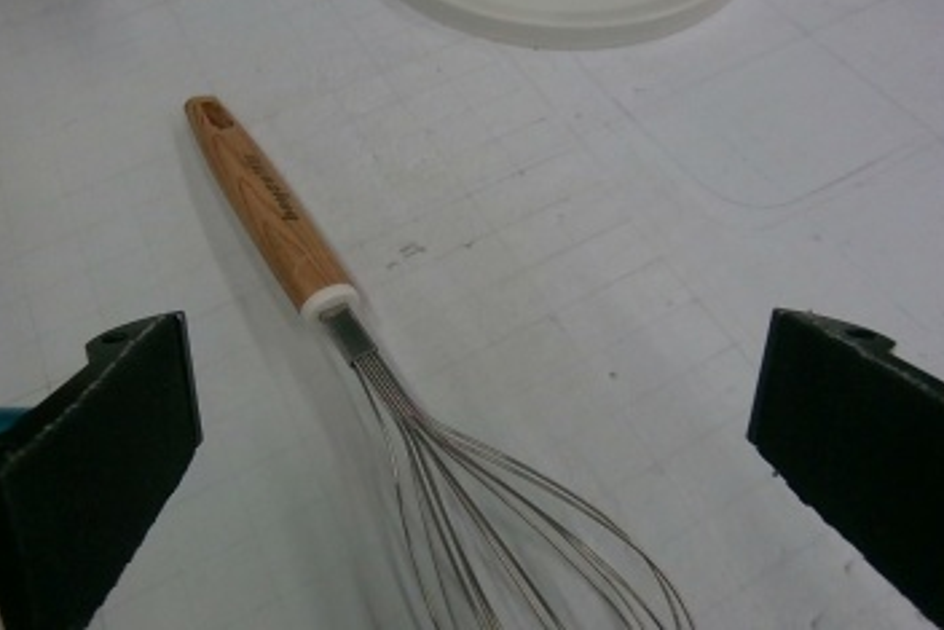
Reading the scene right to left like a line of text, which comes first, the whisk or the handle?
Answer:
the whisk
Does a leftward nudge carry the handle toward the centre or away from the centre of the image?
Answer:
away from the centre
